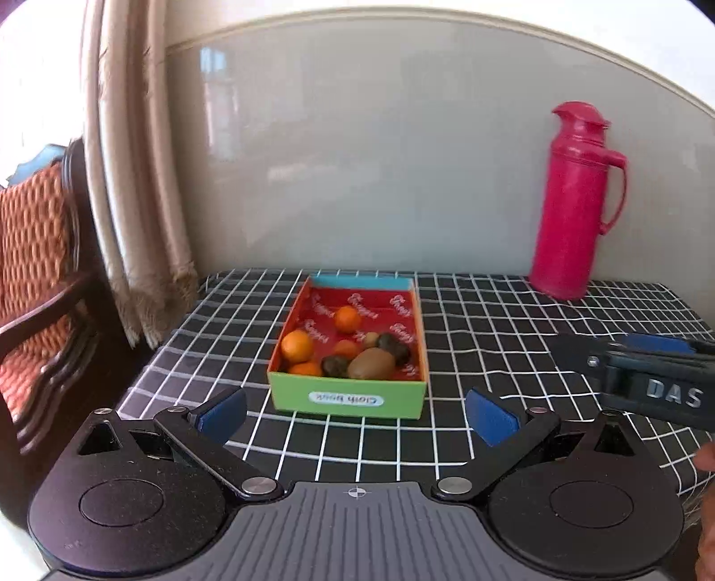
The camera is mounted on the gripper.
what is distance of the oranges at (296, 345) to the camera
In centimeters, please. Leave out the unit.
37.1

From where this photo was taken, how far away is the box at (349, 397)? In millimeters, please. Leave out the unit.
338

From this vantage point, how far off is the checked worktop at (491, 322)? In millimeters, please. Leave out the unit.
516

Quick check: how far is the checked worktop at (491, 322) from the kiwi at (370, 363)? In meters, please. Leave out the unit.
0.255

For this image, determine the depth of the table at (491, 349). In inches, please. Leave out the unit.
18.0

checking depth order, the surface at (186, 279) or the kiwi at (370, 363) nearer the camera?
kiwi at (370, 363)

